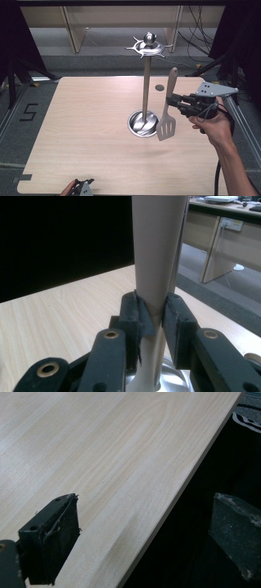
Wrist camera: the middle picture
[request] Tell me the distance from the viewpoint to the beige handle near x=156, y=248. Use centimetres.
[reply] The camera is 7.5 centimetres from the beige handle near x=156, y=248.
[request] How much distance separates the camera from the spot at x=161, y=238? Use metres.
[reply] Maybe 0.072 metres.
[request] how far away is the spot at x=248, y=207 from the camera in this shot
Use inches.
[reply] Looks like 45.1 inches.
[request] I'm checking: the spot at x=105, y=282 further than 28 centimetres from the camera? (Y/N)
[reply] Y
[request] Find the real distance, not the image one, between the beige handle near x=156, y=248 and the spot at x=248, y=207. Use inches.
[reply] Around 56.2 inches, point to point.
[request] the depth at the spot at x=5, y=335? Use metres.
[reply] 0.433 metres, roughly.
